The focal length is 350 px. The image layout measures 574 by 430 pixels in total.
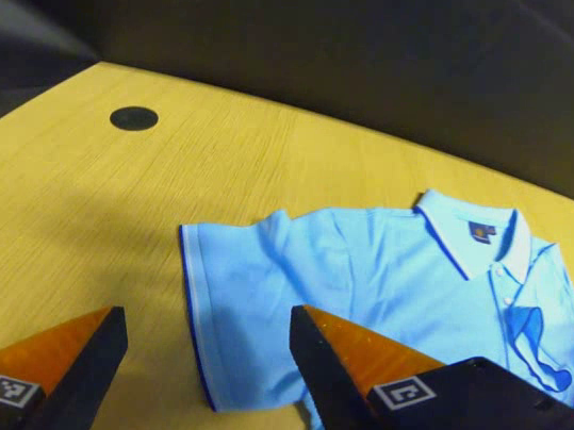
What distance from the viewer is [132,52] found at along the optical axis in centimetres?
33.0

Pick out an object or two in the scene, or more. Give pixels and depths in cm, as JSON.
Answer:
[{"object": "shirt", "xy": [256, 298], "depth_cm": 21.0}]

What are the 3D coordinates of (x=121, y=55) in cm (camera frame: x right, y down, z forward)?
(-19.5, -21.7, 33.4)

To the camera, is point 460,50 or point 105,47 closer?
point 460,50

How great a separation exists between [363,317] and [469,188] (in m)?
0.27

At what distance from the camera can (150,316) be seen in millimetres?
186

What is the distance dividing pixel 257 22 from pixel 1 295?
340 millimetres

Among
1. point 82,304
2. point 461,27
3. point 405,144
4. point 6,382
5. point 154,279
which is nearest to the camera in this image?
point 6,382

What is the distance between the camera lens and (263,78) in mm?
351

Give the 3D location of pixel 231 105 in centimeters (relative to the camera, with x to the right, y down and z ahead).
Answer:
(-5.9, -13.8, 35.8)

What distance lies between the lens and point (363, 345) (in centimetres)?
12.2

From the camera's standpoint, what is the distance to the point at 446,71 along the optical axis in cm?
30.4

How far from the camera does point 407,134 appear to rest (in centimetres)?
40.7

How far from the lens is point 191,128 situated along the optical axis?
0.32 m

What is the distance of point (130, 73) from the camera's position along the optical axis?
34.7 cm

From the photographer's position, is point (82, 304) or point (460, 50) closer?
point (82, 304)

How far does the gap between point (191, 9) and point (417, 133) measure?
1.032 ft

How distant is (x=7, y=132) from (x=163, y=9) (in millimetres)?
217
